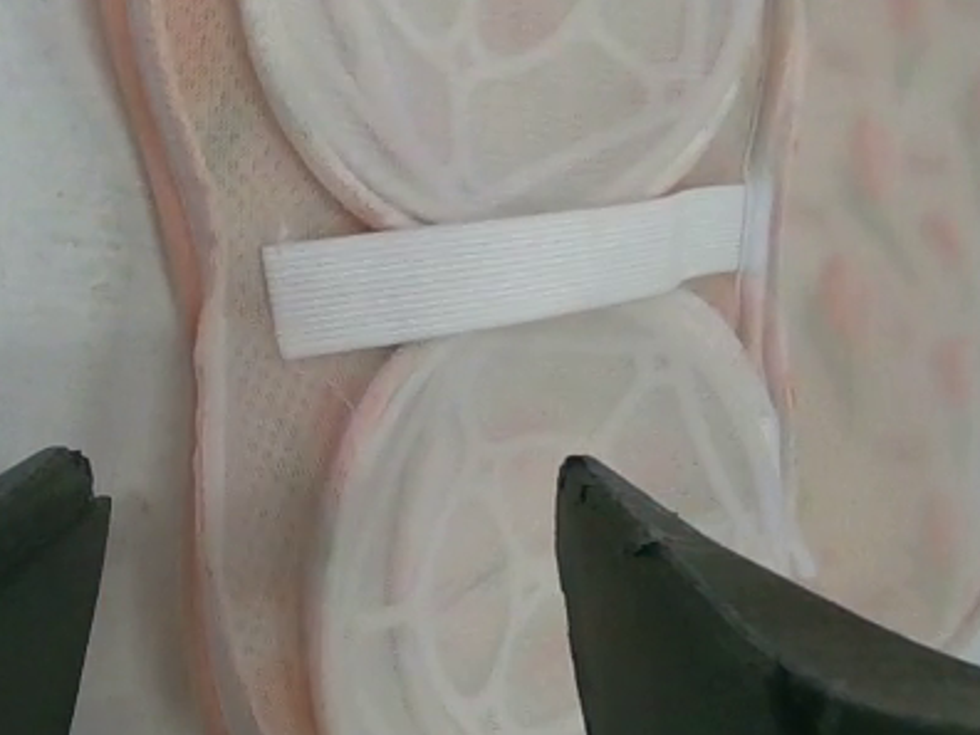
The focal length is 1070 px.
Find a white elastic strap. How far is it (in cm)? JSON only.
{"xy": [419, 283], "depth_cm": 21.9}
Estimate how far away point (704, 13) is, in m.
0.252
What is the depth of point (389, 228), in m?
0.218
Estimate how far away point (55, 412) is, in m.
0.196
